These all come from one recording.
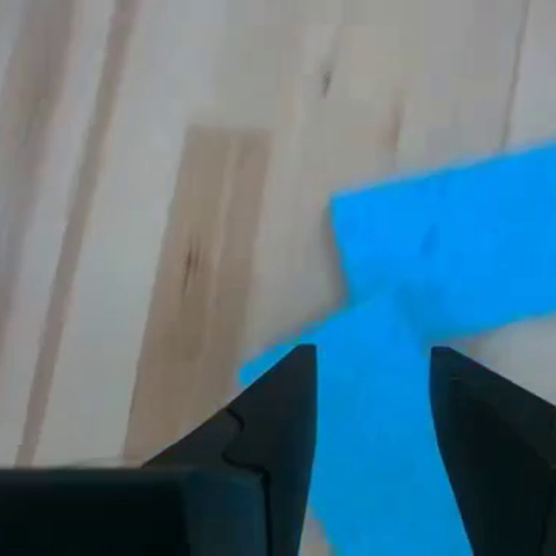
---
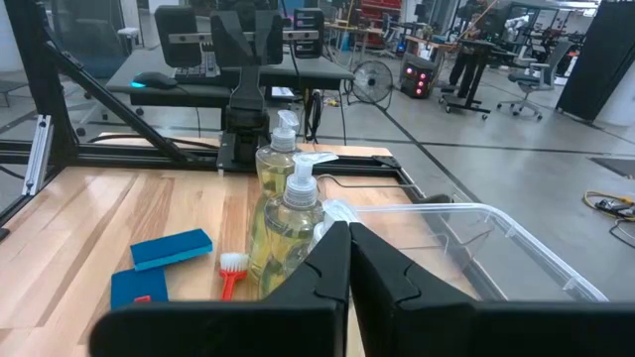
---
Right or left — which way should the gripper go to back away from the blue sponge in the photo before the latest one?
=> left
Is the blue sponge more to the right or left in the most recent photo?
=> left
